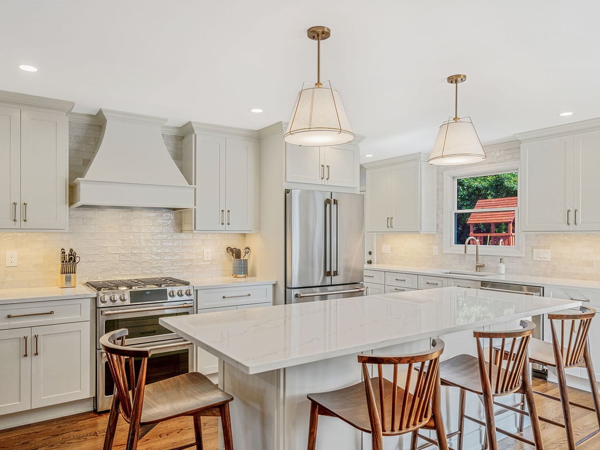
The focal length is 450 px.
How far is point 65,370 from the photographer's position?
318 centimetres

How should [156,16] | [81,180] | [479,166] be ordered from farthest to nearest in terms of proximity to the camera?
[479,166]
[81,180]
[156,16]

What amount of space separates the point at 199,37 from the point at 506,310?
2181 millimetres

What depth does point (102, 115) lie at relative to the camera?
3.61 meters

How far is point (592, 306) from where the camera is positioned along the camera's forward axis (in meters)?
3.54

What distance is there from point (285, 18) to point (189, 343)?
256 centimetres

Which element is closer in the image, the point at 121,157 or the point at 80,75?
the point at 80,75

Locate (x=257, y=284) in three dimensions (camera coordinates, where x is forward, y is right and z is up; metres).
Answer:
(4.05, -0.39, -0.54)

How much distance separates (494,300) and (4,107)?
3.59 m

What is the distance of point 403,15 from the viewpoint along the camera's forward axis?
2.04m

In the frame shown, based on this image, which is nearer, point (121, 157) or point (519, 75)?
point (519, 75)

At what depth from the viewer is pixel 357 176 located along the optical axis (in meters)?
4.53

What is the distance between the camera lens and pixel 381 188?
5767 millimetres

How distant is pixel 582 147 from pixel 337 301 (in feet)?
8.86

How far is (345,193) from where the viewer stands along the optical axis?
4.36 m

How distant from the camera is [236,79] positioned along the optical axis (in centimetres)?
290

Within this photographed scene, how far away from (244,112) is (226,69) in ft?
3.02

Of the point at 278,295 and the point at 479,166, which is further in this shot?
the point at 479,166

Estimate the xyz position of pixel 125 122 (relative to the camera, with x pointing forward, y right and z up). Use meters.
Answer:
(3.67, -1.42, 0.84)

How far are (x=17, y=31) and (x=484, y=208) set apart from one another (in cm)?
456

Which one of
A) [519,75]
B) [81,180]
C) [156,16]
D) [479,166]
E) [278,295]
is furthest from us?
[479,166]

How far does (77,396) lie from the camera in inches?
127

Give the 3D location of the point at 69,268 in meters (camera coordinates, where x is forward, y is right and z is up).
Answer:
(3.55, -1.82, -0.34)
